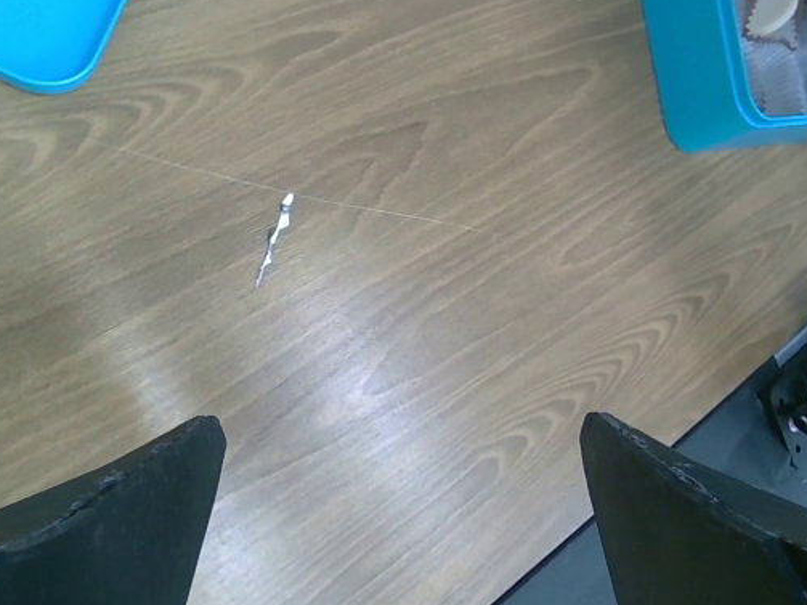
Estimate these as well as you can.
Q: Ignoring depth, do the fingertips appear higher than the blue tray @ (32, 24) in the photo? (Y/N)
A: N
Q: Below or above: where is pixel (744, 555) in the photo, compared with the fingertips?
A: below
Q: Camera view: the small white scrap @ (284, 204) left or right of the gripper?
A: left
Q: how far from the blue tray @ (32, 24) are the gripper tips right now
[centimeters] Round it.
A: 23
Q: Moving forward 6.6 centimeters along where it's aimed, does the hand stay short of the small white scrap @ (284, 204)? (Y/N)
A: Y
